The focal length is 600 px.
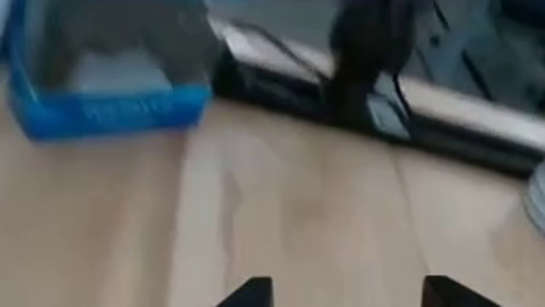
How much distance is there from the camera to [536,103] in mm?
3123

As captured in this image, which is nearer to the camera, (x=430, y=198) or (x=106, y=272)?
(x=106, y=272)

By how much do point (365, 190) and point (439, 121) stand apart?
0.650ft

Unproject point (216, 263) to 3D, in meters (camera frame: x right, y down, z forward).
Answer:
(-0.043, 0.086, 0.468)

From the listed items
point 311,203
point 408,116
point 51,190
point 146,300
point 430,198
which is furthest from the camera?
point 408,116

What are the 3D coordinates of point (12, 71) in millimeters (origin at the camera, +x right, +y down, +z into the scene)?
(-219, -68, 519)

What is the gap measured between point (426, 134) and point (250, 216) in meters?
0.288

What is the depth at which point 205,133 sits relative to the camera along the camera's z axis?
0.598 metres

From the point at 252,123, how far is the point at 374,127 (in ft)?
0.480

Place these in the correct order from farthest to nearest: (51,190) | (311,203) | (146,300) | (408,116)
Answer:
(408,116)
(311,203)
(51,190)
(146,300)

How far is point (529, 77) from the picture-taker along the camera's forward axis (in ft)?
10.961

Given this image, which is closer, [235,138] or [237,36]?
[235,138]

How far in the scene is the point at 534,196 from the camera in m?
0.678

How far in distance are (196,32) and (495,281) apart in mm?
363

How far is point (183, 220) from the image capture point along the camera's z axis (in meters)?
0.493

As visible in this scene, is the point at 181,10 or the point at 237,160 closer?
the point at 181,10

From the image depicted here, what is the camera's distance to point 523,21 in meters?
3.150

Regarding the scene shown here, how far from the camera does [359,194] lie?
60.1cm

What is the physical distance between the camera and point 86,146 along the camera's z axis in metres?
0.528

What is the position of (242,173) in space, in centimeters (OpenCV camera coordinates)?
(-2.7, 2.0, 56.7)

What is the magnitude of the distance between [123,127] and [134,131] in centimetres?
1.3

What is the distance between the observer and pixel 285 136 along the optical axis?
2.098 ft

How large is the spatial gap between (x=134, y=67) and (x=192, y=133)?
9.1 centimetres
